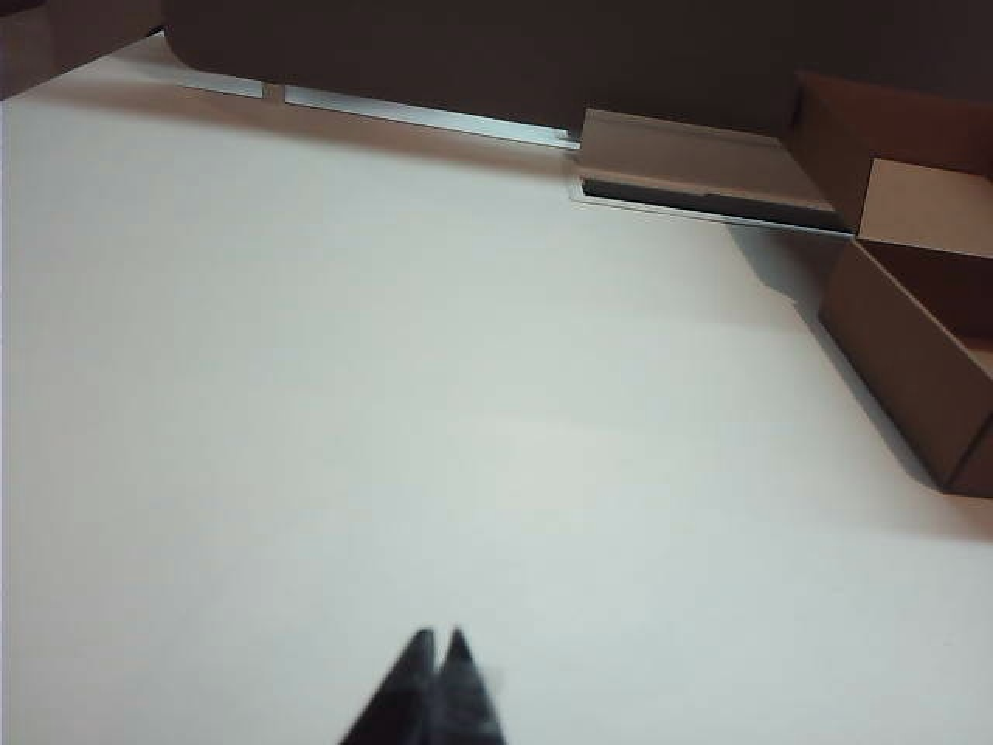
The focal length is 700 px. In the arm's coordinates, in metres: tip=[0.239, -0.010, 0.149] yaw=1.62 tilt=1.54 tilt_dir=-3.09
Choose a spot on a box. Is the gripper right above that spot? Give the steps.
Box: pixel (916, 365)
Going straight down, the gripper lands: below the image
Error right in the image ≈ 0.248 m
Error up in the image ≈ 0.287 m
Image right, in the arm's axes = (cos(yaw), sin(yaw)) = (cos(1.62), sin(1.62)) = (-0.049, 0.999)
Image up, in the arm's axes = (-sin(yaw), cos(yaw)) = (-0.999, -0.049)
Move = error right × image right + error up × image up = 0.248 × (-0.049, 0.999) + 0.287 × (-0.999, -0.049) = (-0.299, 0.234) m
Target = tip + move = (0.239, -0.010) + (-0.299, 0.234) = (-0.060, 0.224) m
Length of the move = √((-0.299)² + 0.234²) = 0.380 m
Lined up (within 0.02 m)? 0.380 ≥ 0.02, so no
